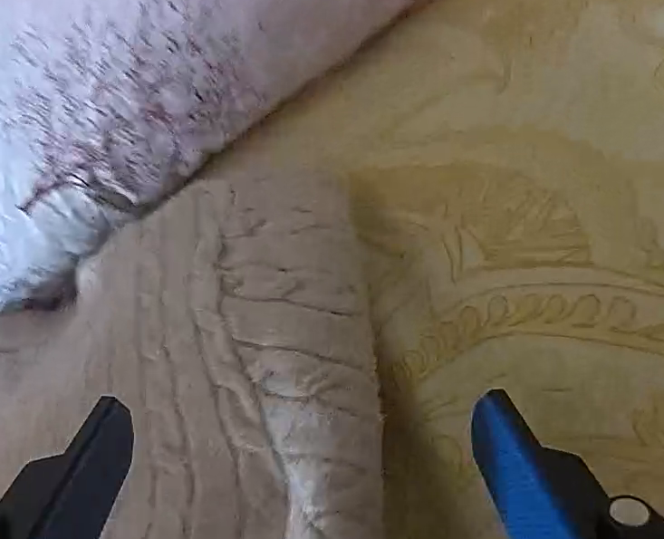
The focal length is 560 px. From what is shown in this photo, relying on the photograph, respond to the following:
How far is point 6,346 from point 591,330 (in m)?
0.30

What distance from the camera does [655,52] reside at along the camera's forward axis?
142 millimetres

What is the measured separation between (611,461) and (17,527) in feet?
0.40

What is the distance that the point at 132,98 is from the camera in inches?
8.18

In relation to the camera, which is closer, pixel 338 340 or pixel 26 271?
pixel 338 340

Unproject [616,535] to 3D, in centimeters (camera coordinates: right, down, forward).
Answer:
(4.3, 4.0, 7.0)

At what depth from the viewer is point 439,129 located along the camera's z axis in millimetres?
185

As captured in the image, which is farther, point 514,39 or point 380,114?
point 380,114

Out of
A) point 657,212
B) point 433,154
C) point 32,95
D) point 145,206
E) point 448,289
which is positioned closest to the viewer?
point 657,212

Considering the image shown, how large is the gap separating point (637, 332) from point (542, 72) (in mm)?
91

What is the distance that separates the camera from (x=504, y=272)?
152 millimetres

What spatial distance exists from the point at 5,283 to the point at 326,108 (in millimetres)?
205

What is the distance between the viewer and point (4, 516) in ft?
0.23

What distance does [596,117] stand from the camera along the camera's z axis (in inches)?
5.87

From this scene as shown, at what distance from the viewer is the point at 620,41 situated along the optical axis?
0.15 m

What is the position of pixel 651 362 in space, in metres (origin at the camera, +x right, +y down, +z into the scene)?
(0.077, 0.023, 0.117)

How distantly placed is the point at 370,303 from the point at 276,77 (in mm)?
101

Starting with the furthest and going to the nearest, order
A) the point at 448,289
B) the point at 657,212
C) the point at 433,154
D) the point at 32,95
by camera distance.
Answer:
the point at 32,95
the point at 433,154
the point at 448,289
the point at 657,212

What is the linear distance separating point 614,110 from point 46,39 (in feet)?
0.68

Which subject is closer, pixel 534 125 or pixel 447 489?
pixel 447 489

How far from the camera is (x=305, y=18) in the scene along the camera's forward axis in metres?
0.20

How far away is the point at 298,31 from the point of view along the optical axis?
199 millimetres

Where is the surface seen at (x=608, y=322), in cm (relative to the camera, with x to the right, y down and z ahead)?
(7.0, 1.4, 12.8)
